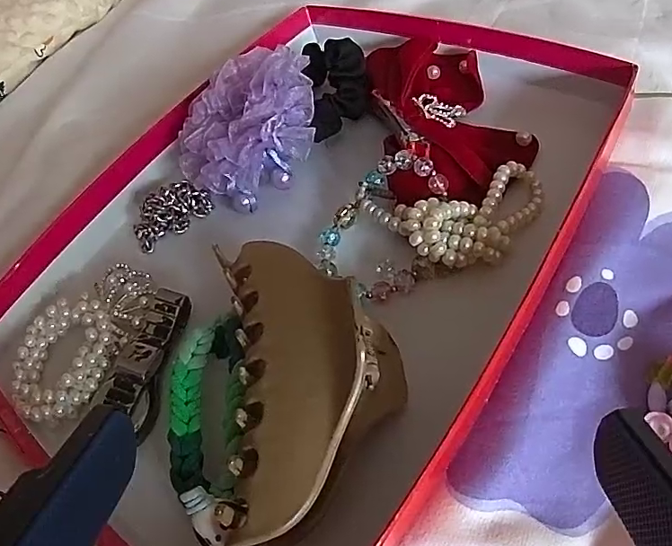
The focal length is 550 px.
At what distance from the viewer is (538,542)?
0.151 metres

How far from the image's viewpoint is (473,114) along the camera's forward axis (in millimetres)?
260

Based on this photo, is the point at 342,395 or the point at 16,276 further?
the point at 16,276

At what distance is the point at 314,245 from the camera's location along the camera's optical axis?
23.6cm

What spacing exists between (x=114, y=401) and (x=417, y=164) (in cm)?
15.3

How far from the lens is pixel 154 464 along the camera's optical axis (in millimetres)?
186

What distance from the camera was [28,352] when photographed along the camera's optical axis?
0.221 metres

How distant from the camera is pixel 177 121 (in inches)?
11.21

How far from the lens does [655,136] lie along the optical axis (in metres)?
0.237

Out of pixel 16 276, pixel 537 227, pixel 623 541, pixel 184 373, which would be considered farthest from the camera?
pixel 16 276

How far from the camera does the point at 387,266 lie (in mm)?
218

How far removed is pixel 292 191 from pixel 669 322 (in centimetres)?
17.6

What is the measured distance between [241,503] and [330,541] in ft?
0.096

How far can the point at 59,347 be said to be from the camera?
22.7cm

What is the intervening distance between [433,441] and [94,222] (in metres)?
0.197

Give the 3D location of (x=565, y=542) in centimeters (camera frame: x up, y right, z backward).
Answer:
(-8.8, 7.2, -15.2)

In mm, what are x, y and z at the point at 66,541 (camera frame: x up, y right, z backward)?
(-45, -45, -77)

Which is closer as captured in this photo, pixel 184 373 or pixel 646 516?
pixel 646 516

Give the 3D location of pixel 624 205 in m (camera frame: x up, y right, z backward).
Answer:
(0.028, 0.122, -0.211)

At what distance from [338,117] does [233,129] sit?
0.203ft

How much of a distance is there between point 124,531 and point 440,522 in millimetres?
108

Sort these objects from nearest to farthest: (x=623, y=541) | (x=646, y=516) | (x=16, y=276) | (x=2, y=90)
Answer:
(x=646, y=516) → (x=623, y=541) → (x=16, y=276) → (x=2, y=90)

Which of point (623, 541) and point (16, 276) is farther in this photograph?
point (16, 276)
